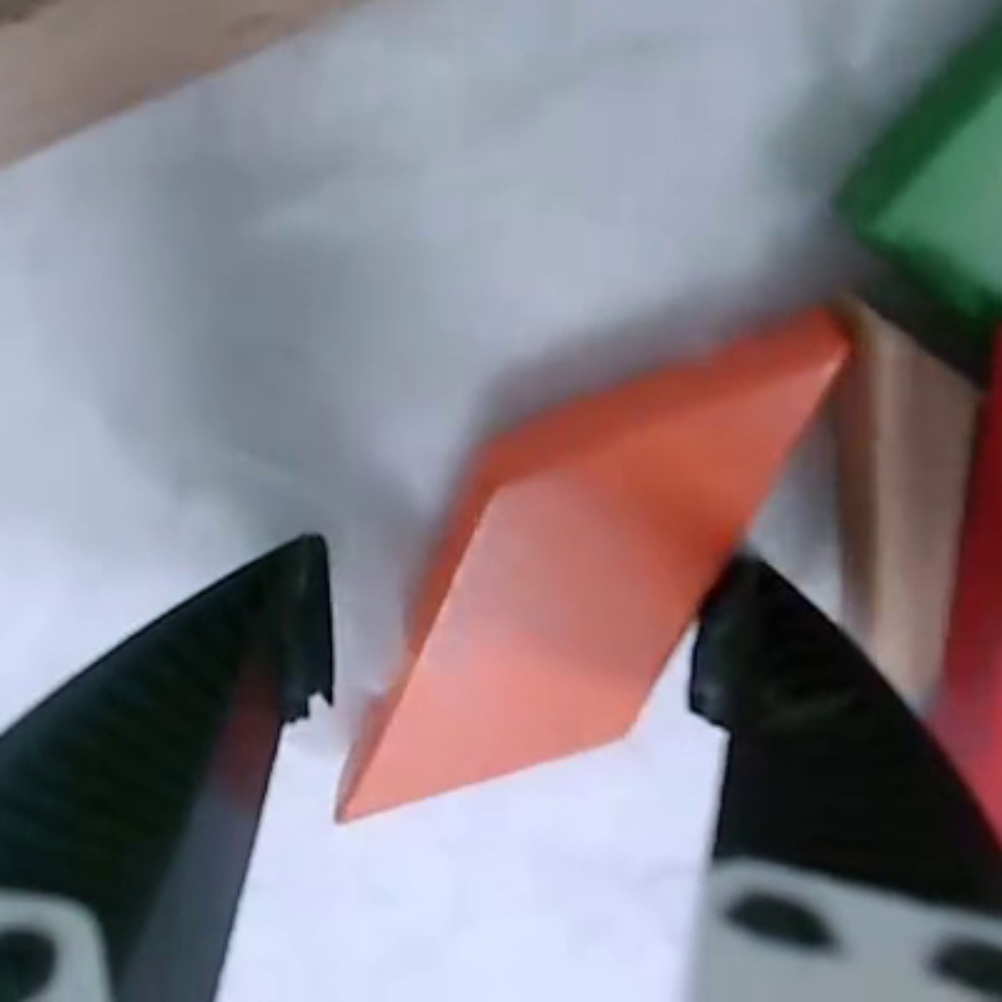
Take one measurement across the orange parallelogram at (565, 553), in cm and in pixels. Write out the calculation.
Physical size ≈ 2.9 cm
Edges: (460, 492), (688, 626)
Apparent size = √((688 − 460)² + (626 − 492)²) = 264 px
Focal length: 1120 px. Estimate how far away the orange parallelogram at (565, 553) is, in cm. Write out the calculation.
Distance = focal length × physical size / apparent size = 1120 × 2.9 / 264 = 12.3 cm
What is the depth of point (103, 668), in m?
0.104
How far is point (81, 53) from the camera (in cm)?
9.8
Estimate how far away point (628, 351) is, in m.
0.109
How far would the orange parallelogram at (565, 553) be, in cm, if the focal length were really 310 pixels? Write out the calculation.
Distance = focal length × physical size / apparent size = 310 × 2.9 / 264 = 3.4 cm
